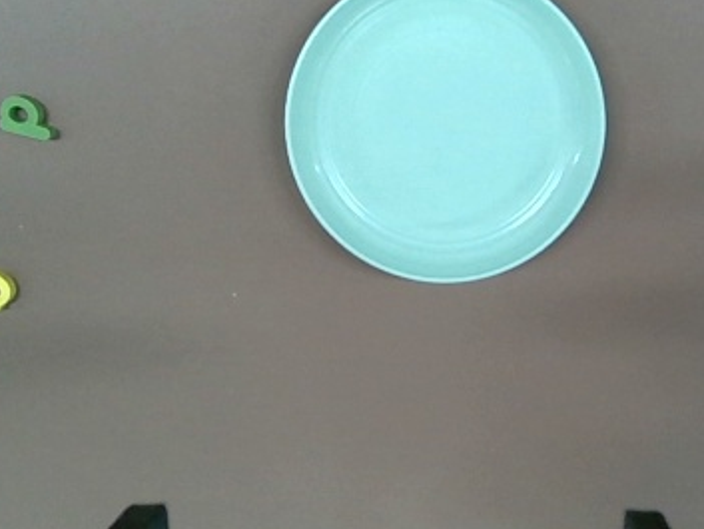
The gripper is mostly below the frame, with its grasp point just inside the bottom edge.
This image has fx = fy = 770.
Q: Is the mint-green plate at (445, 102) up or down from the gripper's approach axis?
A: up
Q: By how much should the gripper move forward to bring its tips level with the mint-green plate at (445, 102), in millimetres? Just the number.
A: 345
